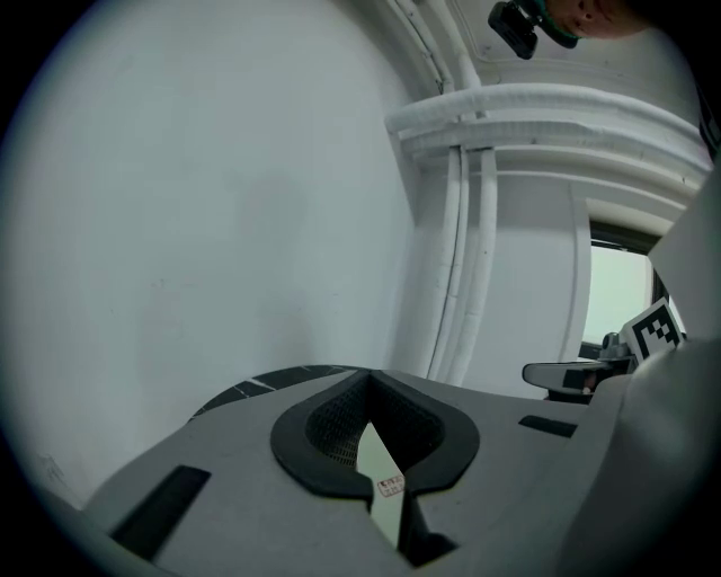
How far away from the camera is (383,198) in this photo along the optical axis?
0.82 metres

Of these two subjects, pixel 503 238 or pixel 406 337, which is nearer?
pixel 503 238

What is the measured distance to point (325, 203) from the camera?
0.57 meters

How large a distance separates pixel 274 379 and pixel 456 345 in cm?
77.9

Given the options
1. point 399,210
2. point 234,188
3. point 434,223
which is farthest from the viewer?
point 434,223

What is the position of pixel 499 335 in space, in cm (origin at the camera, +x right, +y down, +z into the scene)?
(77.7, 26.9, 79.5)

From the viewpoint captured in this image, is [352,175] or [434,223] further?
[434,223]

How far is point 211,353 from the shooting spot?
0.35 meters

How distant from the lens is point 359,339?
85.3 centimetres

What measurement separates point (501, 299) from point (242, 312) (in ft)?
3.90

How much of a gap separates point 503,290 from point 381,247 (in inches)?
28.92

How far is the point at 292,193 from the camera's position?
0.47 m

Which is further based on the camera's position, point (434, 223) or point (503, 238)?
point (434, 223)

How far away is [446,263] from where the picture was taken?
0.80 metres

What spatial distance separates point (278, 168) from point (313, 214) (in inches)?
7.28

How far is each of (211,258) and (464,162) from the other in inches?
48.06

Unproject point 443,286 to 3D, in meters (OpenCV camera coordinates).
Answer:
(0.402, -0.006, 0.802)

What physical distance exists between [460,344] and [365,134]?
3.573 feet

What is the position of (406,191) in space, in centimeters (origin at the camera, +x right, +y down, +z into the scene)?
(27.9, -62.3, 98.9)

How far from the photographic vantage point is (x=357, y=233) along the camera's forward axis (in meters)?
0.72

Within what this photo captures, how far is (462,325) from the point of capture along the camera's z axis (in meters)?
0.73

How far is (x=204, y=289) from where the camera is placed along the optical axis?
332mm

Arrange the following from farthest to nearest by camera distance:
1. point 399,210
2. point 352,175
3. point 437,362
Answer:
point 399,210 → point 437,362 → point 352,175
